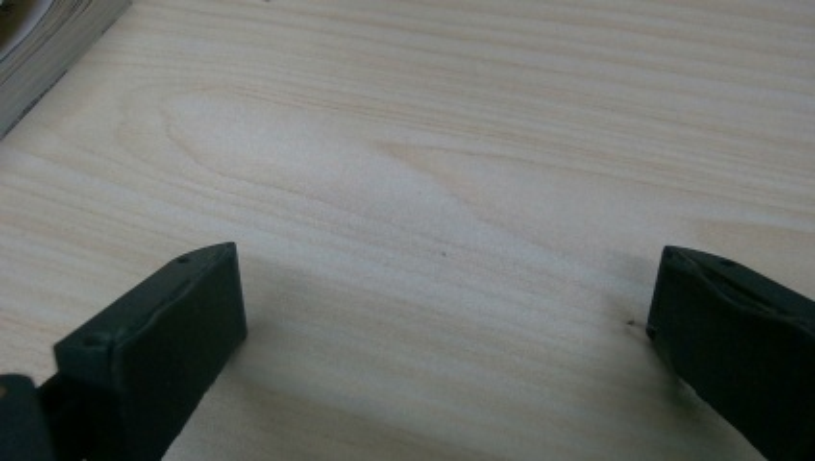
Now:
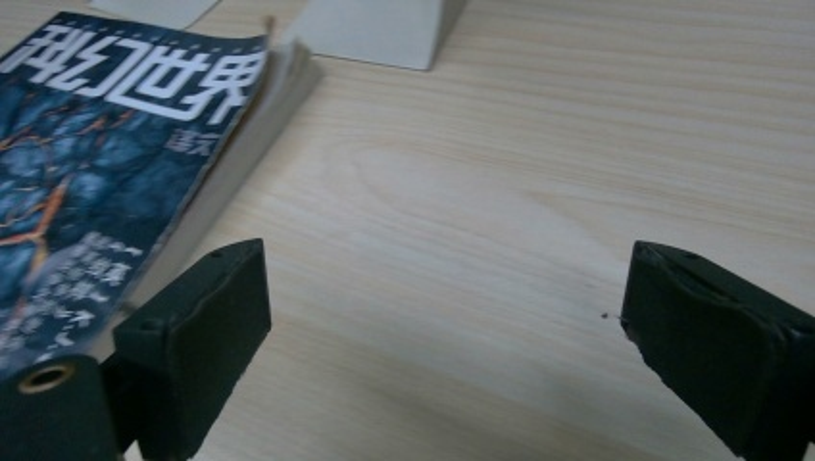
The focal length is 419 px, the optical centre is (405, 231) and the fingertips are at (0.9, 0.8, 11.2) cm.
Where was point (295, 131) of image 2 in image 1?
[83, 73]
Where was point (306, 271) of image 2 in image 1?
[78, 257]
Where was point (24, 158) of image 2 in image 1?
out of view
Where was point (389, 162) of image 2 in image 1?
[207, 110]
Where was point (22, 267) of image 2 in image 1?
out of view
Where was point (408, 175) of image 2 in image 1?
[230, 126]
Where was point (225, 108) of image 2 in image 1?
out of view
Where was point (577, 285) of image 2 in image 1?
[430, 254]
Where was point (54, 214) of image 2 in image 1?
out of view
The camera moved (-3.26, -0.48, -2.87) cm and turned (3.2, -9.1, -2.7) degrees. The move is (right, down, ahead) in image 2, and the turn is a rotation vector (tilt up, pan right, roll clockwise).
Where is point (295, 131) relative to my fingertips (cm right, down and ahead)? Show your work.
Match in image 1: (83, 73)
Lens distortion: small
Corrected for the turn = (83, 73) rotated by (-3.2, 9.1, 2.7) degrees = (189, 101)
Shift in x = 189 − 295 = -106 px
Pixels from centre = 189 − 405 = -216 px
Depth = (focal length × move right − pixels from centre × move ahead) / shift = (419 × (-3.26) − (-216) × (-2.87)) / (-106) = (-1365.94 − 619.92) / (-106) = -1985.86 / (-106) = 18.7 cm
Right of the camera = (x − centre x) × depth / focal length = (295 − 405) × 18.7 / 419 = -4.9 cm
Down from the camera = (y − centre y) × depth / focal length = (131 − 231) × 18.7 / 419 = -4.5 cm
From the fingertips = (right, down, depth) − fingertips = (-4.9, -4.5, 18.7) − (0.9, 0.8, 11.2) = (-5.8, -5.3, 7.5) cm
Between the fingers? no
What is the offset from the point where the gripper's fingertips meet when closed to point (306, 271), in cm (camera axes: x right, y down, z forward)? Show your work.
Match in image 1: (78, 257)
Lens distortion: small
Corrected for the turn = (78, 257) rotated by (-3.2, 9.1, 2.7) degrees = (172, 264)
Shift in x = 172 − 306 = -134 px
Pixels from centre = 172 − 405 = -233 px
Depth = (focal length × move right − pixels from centre × move ahead) / shift = (419 × (-3.26) − (-233) × (-2.87)) / (-134) = (-1365.94 − 668.71) / (-134) = -2034.65 / (-134) = 15.2 cm
Right of the camera = (x − centre x) × depth / focal length = (306 − 405) × 15.2 / 419 = -3.6 cm
Down from the camera = (y − centre y) × depth / focal length = (271 − 231) × 15.2 / 419 = 1.5 cm
From the fingertips = (right, down, depth) − fingertips = (-3.6, 1.5, 15.2) − (0.9, 0.8, 11.2) = (-4.5, 0.7, 4.0) cm
Between the fingers? no
